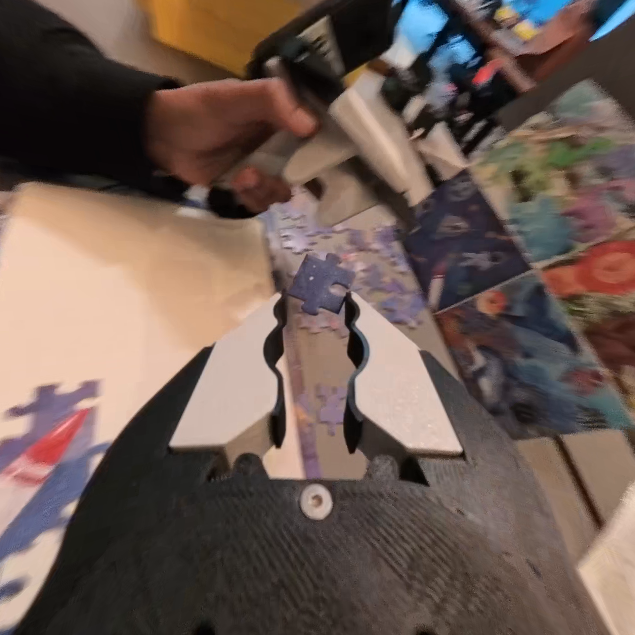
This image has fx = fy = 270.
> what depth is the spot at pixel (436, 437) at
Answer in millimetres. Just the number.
65
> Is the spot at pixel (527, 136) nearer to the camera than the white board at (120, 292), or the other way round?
white board at (120, 292)
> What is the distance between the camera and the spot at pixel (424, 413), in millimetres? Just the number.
71
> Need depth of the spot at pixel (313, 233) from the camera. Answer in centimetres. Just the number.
31.4
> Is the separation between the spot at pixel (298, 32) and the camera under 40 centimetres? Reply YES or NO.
YES
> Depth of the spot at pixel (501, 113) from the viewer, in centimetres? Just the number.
32.8
